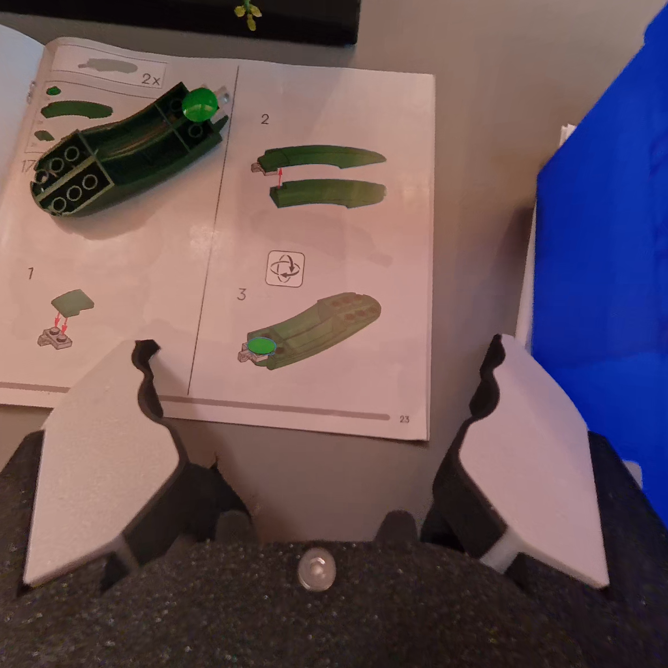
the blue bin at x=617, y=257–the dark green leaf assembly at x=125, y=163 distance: 7.1 in
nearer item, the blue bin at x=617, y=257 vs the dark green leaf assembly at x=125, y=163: The blue bin
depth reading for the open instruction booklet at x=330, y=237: 5.7 in
